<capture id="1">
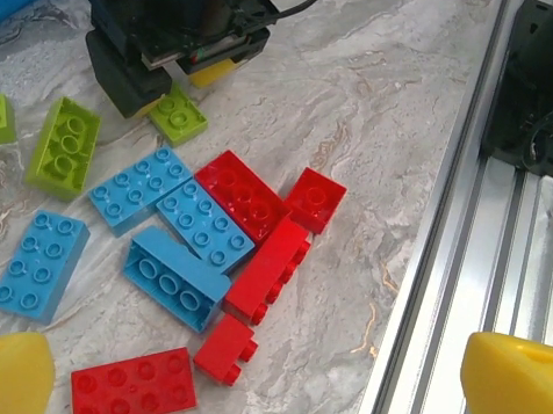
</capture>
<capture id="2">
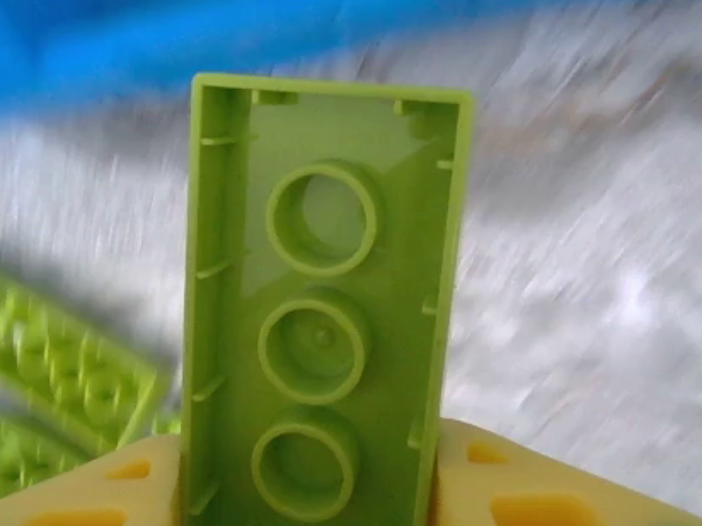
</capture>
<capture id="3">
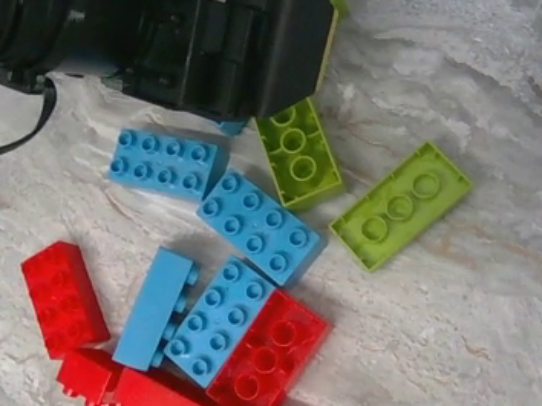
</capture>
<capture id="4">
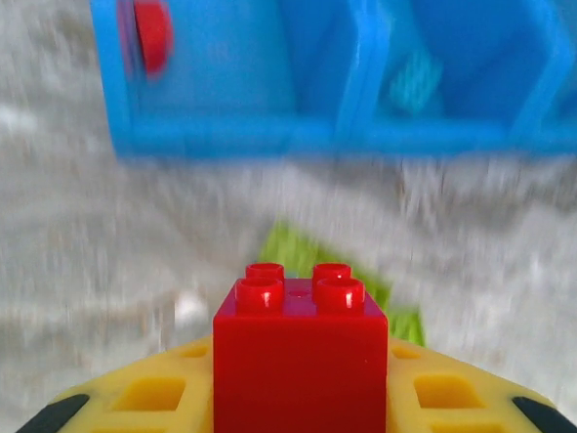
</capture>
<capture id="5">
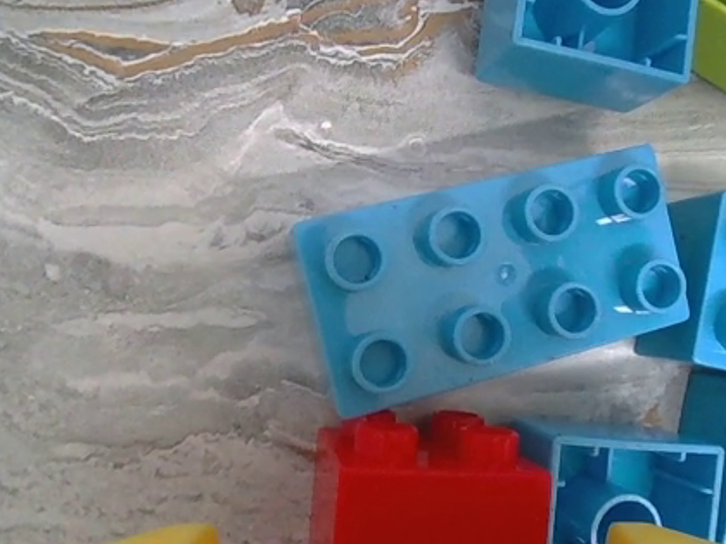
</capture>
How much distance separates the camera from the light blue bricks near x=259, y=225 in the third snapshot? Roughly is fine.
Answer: roughly 31 centimeters
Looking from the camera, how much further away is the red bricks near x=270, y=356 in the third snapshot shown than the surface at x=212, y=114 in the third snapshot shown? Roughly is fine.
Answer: roughly 5 centimeters
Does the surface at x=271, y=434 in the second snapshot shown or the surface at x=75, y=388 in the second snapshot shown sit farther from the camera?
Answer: the surface at x=75, y=388 in the second snapshot shown
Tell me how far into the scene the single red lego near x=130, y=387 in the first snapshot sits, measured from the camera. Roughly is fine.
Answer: roughly 24 centimeters
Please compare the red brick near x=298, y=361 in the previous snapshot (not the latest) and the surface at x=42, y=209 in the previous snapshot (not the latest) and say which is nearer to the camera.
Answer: the red brick near x=298, y=361 in the previous snapshot (not the latest)
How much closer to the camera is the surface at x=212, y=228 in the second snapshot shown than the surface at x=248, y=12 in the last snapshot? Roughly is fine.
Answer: 4 centimeters
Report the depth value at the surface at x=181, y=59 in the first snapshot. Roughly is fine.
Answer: roughly 27 centimeters
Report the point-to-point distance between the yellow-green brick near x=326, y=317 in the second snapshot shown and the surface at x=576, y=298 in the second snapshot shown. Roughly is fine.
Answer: roughly 17 centimeters
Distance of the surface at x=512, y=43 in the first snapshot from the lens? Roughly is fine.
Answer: roughly 42 centimeters
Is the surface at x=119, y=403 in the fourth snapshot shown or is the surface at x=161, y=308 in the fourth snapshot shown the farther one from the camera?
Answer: the surface at x=161, y=308 in the fourth snapshot shown
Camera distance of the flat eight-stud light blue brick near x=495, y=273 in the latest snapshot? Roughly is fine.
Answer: roughly 11 centimeters
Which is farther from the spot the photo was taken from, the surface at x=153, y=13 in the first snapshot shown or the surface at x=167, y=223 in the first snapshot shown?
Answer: the surface at x=167, y=223 in the first snapshot shown
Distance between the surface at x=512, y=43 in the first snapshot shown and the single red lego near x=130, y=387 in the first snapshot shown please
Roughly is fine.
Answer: roughly 42 centimeters
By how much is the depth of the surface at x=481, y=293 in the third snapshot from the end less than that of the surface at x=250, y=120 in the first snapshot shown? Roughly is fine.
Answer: 7 centimeters
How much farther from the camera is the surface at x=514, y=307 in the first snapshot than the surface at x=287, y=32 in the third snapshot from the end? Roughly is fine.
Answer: 7 centimeters
